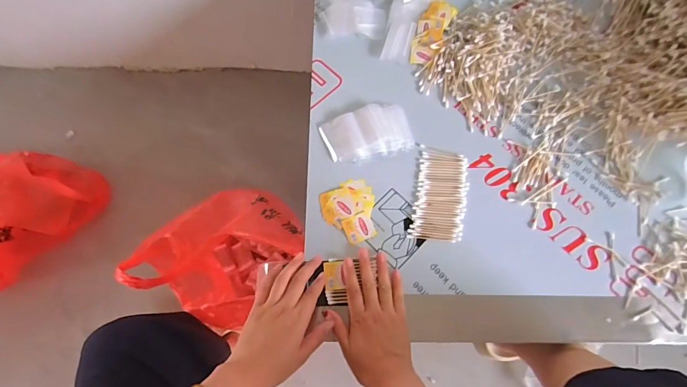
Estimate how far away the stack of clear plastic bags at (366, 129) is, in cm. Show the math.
Endpoints: (324, 142), (408, 121)
Physical size ≈ 13.9 cm
Apparent size = √((408 − 324)² + (142 − 121)²) = 87 px
Focal length ≈ 360 px
Depth = focal length × physical size ÷ apparent size = 360 × 13.9 ÷ 87 = 57.5 cm
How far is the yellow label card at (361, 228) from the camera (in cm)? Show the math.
Endpoints: (344, 234), (372, 221)
Physical size ≈ 4.6 cm
Apparent size = √((372 − 344)² + (234 − 221)²) = 31 px
Depth = focal length × physical size ÷ apparent size = 360 × 4.6 ÷ 31 = 53.4 cm
